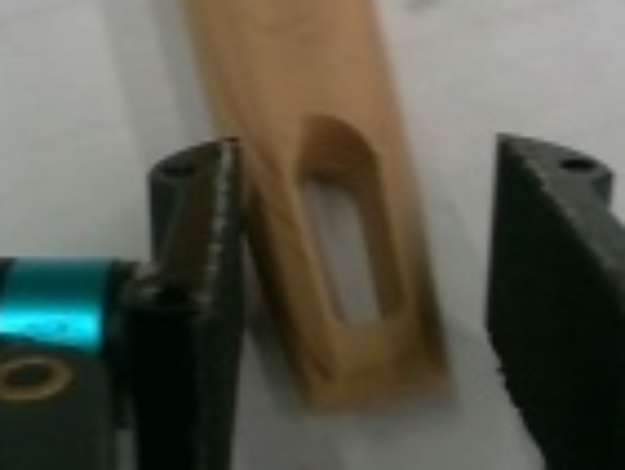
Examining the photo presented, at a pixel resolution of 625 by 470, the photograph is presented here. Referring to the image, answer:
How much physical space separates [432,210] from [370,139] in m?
0.029

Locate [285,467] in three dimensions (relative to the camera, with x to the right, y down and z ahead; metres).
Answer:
(-0.003, 0.025, 0.105)

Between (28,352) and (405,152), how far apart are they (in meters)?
0.041

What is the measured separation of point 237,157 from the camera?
90 millimetres

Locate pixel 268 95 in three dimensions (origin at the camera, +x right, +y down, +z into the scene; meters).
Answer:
(-0.004, -0.014, 0.093)

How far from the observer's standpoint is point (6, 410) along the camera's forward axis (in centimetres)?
6.2

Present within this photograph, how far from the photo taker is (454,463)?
0.107m

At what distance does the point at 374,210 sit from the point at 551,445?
0.026 meters

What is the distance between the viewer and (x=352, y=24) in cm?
9.6

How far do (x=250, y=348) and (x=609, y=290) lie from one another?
4.3cm

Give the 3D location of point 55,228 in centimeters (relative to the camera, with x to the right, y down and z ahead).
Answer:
(-3.1, -0.1, 11.3)

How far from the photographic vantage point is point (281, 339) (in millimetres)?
99

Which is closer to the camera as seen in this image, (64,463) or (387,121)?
(64,463)

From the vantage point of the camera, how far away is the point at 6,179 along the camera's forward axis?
0.115 m

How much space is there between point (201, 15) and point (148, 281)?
48 mm

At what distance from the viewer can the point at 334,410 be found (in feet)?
0.347

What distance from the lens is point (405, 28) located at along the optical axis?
12.8cm

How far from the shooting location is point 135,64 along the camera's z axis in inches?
4.83
